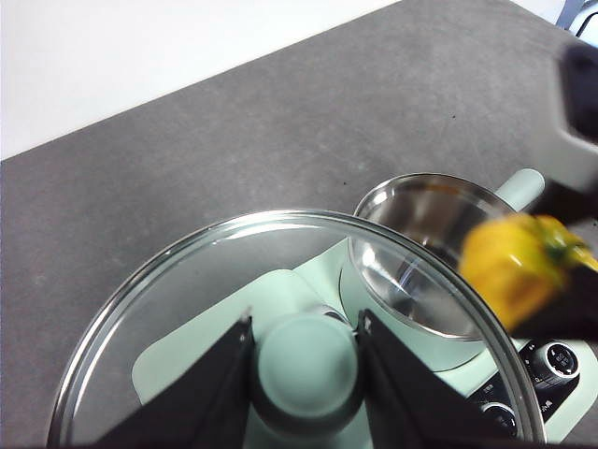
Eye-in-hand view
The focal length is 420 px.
Operator: Is the camera more than 10 inches away from the pumpkin at <514, 267>? (yes/no)
Robot: No
Operator: How far does the camera sit from the steamer at <420, 253> (inches)?
Robot: 6.8
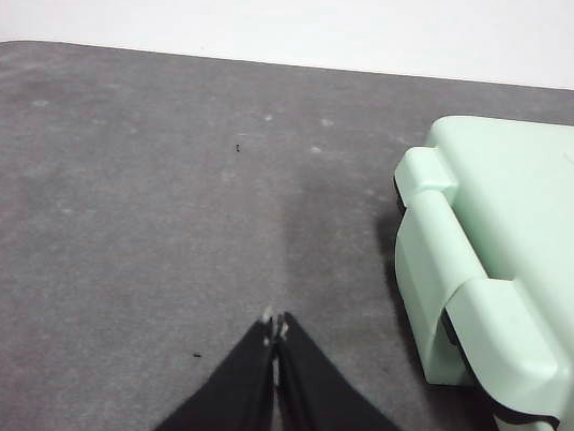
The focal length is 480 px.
Operator: Is the camera more than 5 inches away from the hinged cover at <509, 246>? (yes/no)
Robot: Yes
Operator: How far does the camera sit from the spot at pixel <570, 366> (inches)?
Robot: 6.6
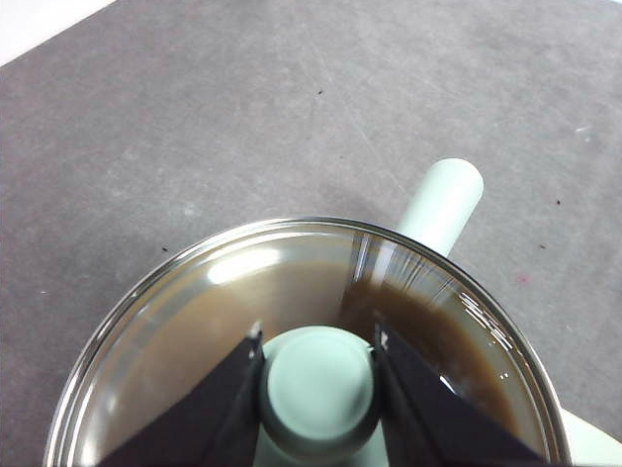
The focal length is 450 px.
Operator: Is the camera more than 10 inches away from the spot at pixel <563, 14>? (yes/no)
Robot: Yes
Operator: How far does the camera sit from the lid at <193, 332> (inches)?
Robot: 6.3
